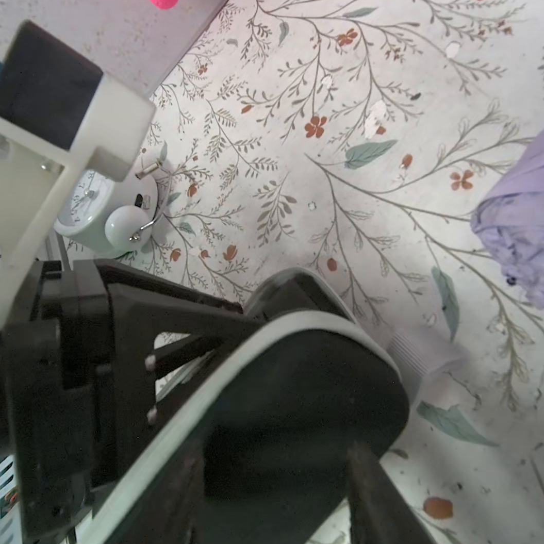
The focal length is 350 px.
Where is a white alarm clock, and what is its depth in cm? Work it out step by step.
Position in the image: (106, 217)
Edge pixels: (90, 249), (136, 173)
Span in the image = √((136 - 90)² + (249 - 173)²) = 89 px
Physical span ≈ 7.3 cm
Distance = focal length × physical span / span in the image = 350 × 7.3 / 89 = 28.7 cm
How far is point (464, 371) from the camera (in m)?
0.154
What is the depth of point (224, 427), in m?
0.107
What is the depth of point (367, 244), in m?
0.200
